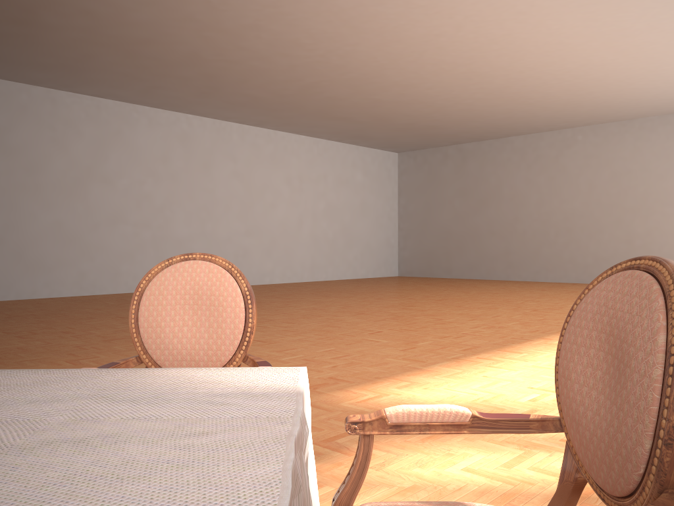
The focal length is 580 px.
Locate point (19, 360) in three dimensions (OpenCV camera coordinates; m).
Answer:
(-2.70, 0.85, 4.96)

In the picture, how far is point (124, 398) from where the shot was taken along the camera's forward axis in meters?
1.04

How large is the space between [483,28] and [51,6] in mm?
5719

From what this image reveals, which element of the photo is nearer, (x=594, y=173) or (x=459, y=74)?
(x=459, y=74)

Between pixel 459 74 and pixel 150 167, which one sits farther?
pixel 150 167

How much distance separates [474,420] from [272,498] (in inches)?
25.5

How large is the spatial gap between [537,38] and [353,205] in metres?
9.35

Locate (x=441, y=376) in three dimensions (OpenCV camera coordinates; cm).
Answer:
(76, 85, 427)

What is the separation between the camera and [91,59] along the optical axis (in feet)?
31.0

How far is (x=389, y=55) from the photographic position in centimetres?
932

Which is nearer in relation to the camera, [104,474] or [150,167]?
[104,474]

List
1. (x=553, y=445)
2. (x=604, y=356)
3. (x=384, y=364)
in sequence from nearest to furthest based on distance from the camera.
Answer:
(x=604, y=356) → (x=553, y=445) → (x=384, y=364)

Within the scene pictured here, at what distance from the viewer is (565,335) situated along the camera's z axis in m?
1.09

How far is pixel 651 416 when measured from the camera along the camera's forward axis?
2.60 feet

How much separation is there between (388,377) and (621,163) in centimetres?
1239

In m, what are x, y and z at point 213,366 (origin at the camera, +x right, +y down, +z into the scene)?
(-0.37, 0.32, 1.77)

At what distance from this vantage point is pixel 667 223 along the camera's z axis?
13.6m

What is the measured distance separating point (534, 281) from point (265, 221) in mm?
7420

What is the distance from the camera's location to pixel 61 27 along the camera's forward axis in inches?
318

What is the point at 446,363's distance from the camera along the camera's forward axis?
4.75 meters

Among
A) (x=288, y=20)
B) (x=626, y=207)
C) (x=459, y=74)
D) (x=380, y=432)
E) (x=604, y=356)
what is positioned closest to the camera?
(x=604, y=356)

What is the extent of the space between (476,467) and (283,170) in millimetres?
13475

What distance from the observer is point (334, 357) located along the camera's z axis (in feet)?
16.5
